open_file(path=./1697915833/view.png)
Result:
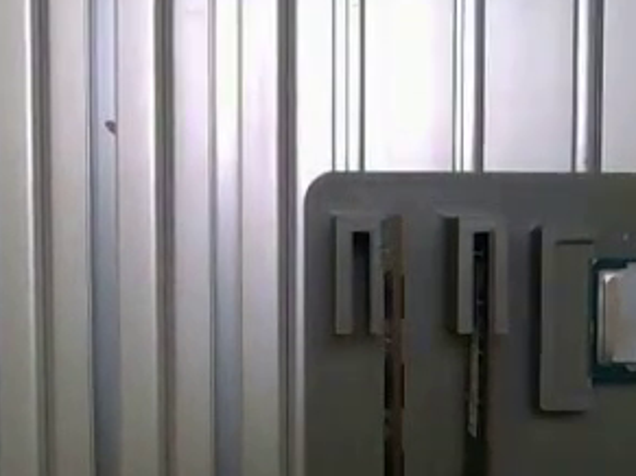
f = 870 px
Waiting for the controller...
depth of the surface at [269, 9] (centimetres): 28.5
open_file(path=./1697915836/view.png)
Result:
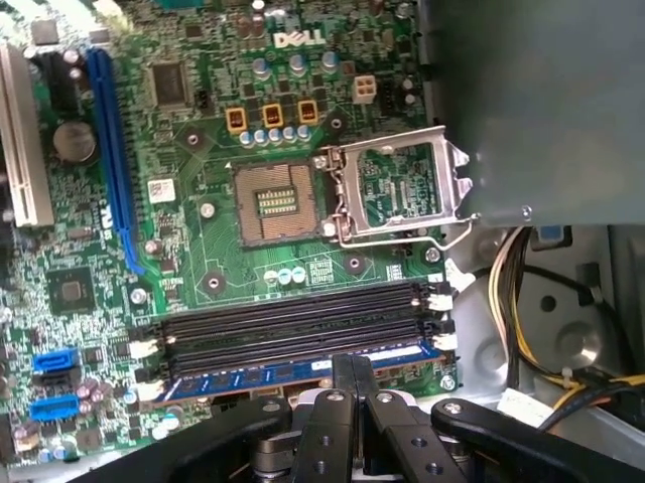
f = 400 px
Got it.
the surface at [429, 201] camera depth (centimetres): 21.7
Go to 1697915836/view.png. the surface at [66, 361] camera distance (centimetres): 19.9
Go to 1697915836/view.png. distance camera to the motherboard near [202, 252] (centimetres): 20.8
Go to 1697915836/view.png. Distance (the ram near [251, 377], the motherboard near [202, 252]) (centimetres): 6.9
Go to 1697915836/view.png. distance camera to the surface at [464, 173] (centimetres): 19.4
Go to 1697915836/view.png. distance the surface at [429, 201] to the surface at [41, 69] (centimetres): 20.7
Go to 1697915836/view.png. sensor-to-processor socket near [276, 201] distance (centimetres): 21.0
